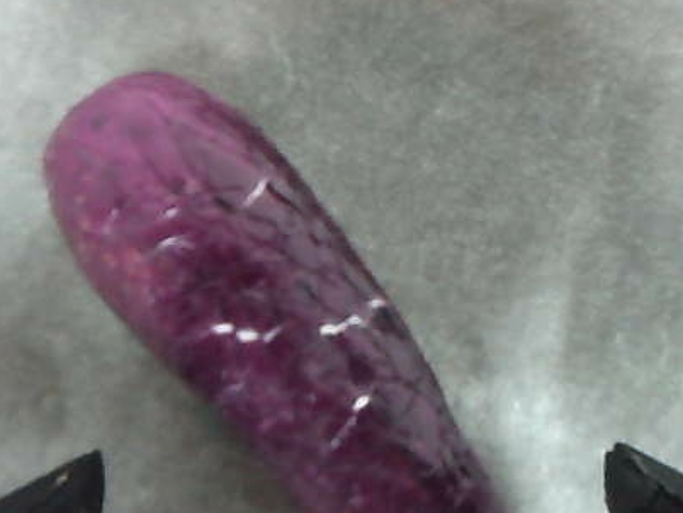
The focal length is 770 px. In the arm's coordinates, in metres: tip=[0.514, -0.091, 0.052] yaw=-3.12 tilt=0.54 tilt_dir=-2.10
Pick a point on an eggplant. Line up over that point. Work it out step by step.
Eggplant: pixel (296, 384)
Spot straight below the gripper: (357, 473)
Gap right in the picture ≈ -0.014 m
Gap up in the picture ≈ 0.015 m
Picture right, in the arm's axes = (cos(yaw), sin(yaw)) = (cos(-3.12), sin(-3.12)) = (-1.000, -0.022)
Picture up, in the arm's axes = (-sin(yaw), cos(yaw)) = (0.022, -1.000)
Move = gap right × picture right + gap up × picture up = -0.014 × (-1.000, -0.022) + 0.015 × (0.022, -1.000) = (0.014, -0.015) m
Goal = tip + move = (0.514, -0.091) + (0.014, -0.015) = (0.528, -0.106) m
Length of the move = √(0.014² + (-0.015)²) = 0.021 m
Lined up before moving (within 0.02 m)? 0.021 ≥ 0.02, so no
